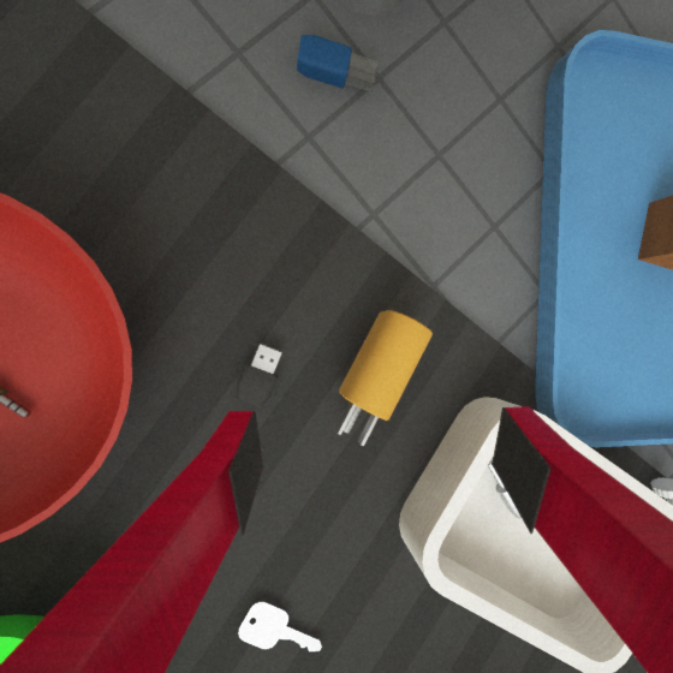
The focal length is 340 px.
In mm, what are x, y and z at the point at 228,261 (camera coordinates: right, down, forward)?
(-55, -38, 172)

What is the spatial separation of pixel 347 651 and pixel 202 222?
0.807 feet

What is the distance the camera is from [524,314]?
0.679ft

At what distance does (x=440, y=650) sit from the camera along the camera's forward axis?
20.0 centimetres

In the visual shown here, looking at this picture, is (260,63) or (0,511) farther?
(260,63)

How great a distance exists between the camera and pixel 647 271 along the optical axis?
215mm

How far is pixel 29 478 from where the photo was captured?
0.476ft

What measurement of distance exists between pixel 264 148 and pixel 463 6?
144 millimetres

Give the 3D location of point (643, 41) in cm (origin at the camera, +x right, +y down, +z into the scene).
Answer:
(18.0, -17.3, 19.8)

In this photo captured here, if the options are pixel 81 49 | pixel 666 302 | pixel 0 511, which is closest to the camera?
pixel 0 511

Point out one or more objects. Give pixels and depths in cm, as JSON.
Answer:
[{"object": "bolt", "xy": [663, 488], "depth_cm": 21.5}, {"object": "plug", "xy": [382, 369], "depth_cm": 15.4}, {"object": "key", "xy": [273, 626], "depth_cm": 17.8}, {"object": "tray", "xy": [504, 548], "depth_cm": 20.2}]

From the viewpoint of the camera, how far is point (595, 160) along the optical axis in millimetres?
206

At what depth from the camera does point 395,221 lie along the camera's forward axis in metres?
0.19

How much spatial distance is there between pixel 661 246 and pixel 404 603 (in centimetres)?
25.8

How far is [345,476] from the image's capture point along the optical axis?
18.6 cm

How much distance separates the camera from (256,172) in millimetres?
173

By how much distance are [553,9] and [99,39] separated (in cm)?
25.4

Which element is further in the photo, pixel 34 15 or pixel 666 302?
pixel 666 302
